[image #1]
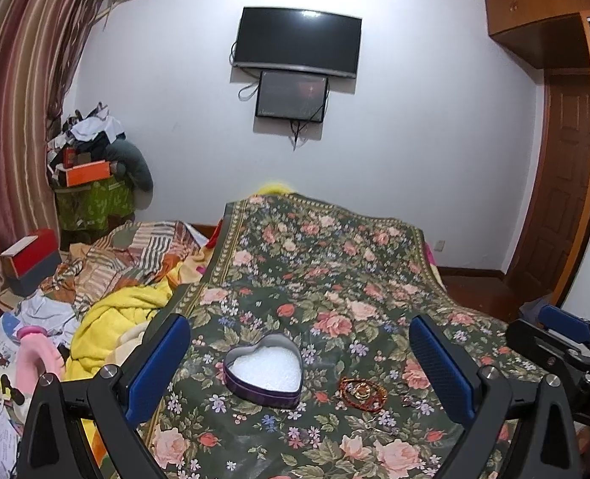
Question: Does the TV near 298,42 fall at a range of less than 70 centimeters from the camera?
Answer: No

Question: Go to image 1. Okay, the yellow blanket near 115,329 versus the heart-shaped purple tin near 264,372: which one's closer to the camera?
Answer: heart-shaped purple tin

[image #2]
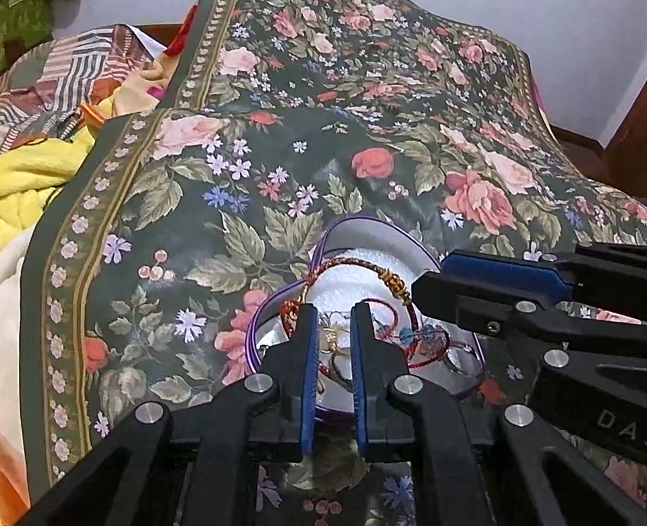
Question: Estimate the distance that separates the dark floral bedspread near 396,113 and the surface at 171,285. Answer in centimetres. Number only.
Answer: 24

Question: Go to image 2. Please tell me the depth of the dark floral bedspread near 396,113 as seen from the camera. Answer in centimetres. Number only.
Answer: 29

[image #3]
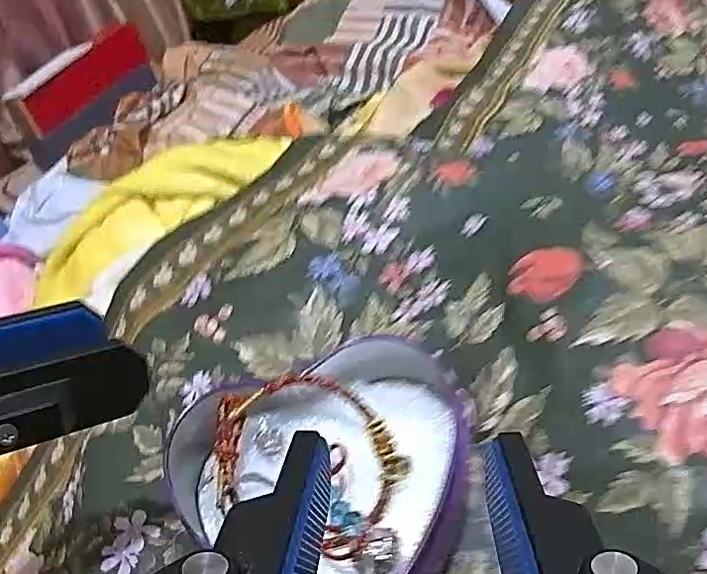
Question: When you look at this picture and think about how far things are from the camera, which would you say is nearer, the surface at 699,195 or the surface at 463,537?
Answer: surface at 463,537

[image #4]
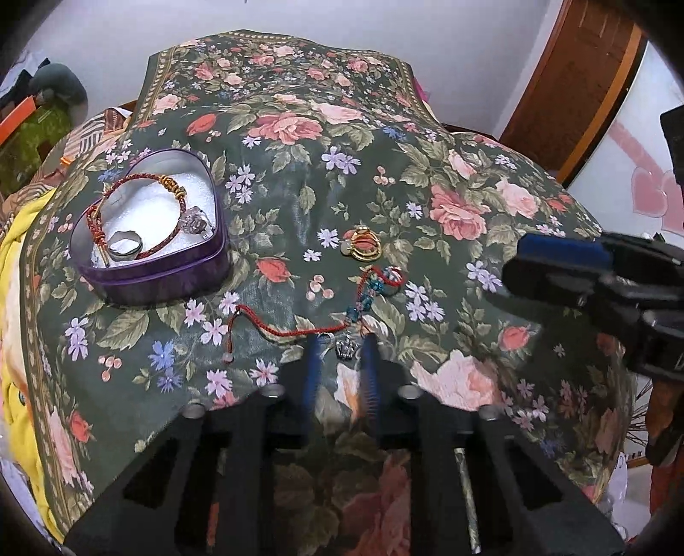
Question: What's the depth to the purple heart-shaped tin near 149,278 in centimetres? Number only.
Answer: 10

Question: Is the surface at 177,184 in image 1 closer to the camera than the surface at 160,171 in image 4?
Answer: No

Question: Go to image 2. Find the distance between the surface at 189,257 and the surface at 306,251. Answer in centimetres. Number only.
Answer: 6

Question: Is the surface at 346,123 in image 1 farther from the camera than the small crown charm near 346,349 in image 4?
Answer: Yes

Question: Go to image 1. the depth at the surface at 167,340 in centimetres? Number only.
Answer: 9

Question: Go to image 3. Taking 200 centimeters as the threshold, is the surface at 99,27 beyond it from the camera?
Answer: No

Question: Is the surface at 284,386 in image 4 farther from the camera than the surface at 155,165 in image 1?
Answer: No

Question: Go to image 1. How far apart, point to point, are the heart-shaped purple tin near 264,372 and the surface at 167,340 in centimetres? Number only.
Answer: 23

